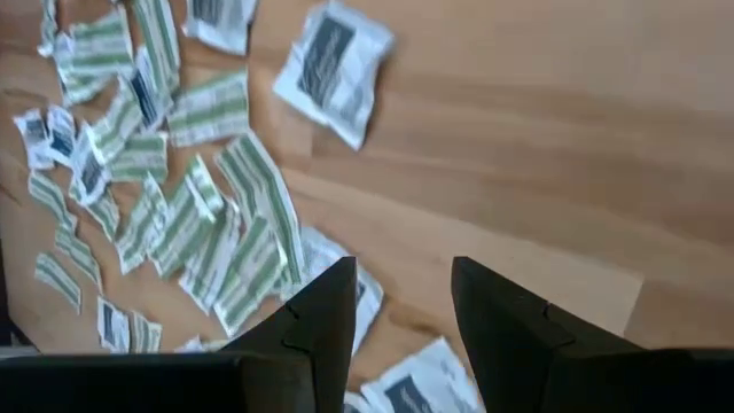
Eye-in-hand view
With respect to the green-white strip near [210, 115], the fingertips show up on the right side of the frame.
Since the white antiseptic towelette packet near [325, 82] won't move, the green-white strip must go to the right in the image to meet it.
Vertical direction in the photo, the white antiseptic towelette packet to the white sachet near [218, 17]: up.
